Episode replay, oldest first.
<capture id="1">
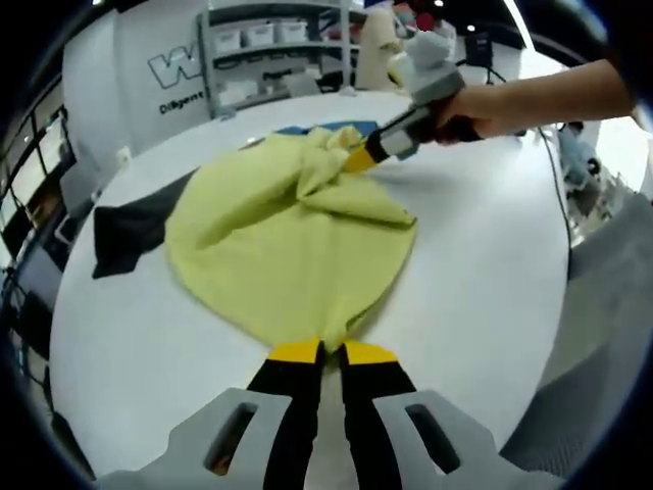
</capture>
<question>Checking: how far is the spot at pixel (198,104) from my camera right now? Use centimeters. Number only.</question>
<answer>173.9</answer>
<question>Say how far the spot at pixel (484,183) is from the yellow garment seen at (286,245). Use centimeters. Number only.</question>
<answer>30.9</answer>
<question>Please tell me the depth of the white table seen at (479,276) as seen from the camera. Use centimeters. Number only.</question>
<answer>15.5</answer>
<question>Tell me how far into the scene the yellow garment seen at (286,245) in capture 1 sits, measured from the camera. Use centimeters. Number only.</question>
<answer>17.9</answer>
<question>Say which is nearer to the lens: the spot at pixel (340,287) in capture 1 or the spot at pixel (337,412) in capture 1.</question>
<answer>spot at pixel (337,412) in capture 1</answer>
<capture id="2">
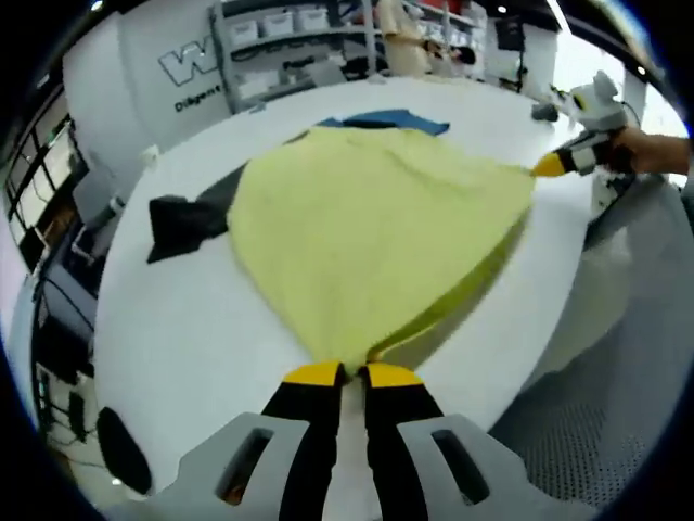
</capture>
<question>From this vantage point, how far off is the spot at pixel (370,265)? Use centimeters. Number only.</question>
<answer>18.2</answer>
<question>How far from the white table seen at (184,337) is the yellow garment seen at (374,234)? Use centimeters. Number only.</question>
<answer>20.6</answer>
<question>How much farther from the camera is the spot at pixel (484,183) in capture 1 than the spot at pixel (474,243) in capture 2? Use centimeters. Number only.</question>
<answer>7.9</answer>
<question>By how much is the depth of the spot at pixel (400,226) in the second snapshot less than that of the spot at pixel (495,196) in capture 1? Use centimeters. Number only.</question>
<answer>3.3</answer>
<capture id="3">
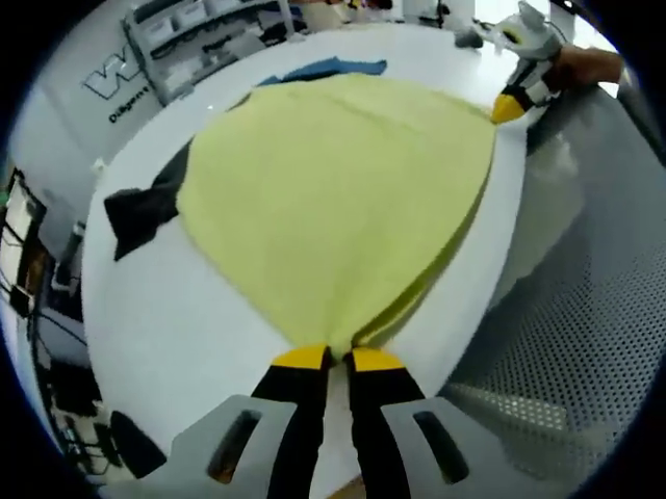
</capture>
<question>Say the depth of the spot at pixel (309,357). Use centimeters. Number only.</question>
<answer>9.4</answer>
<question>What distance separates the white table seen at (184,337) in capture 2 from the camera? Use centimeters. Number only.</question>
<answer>16.7</answer>
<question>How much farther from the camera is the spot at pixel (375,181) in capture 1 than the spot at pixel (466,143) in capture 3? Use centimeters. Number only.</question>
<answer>6.5</answer>
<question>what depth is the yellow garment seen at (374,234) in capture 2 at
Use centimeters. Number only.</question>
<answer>20.5</answer>
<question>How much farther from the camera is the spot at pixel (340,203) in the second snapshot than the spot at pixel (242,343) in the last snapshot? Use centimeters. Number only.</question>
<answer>9.9</answer>
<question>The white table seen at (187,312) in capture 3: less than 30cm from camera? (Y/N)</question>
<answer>Y</answer>
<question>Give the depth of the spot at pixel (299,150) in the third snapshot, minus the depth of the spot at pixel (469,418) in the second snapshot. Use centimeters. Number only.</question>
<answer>9.9</answer>
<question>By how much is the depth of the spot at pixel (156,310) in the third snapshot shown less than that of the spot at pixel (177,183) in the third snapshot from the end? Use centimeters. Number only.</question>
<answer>12.6</answer>
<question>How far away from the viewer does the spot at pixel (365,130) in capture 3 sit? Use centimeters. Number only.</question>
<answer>21.4</answer>
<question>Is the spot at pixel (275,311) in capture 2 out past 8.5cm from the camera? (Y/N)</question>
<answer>Y</answer>
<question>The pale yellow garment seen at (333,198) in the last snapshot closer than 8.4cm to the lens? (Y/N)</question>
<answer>N</answer>
